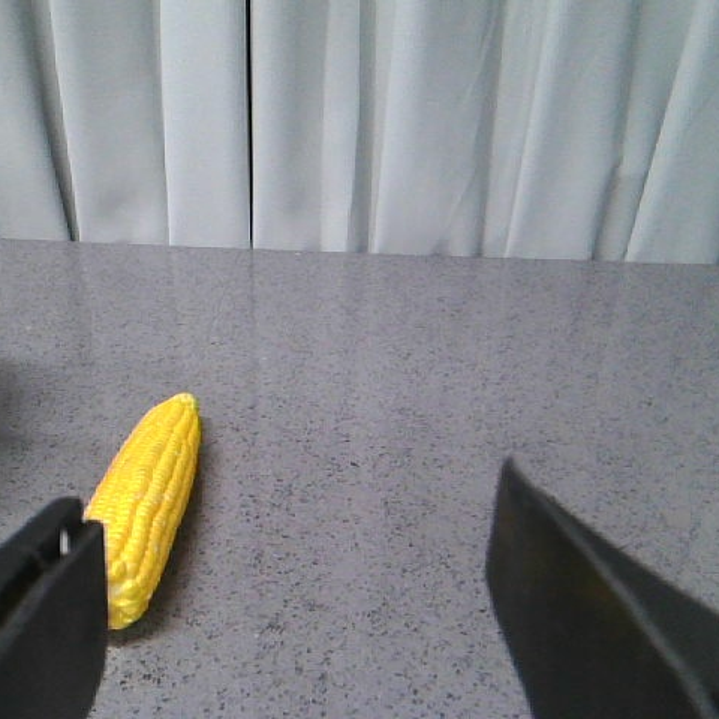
lateral move to align with the corn (cm; use signs: + is left): 7.4
the corn depth along approach from the fingertips (cm): 22.4
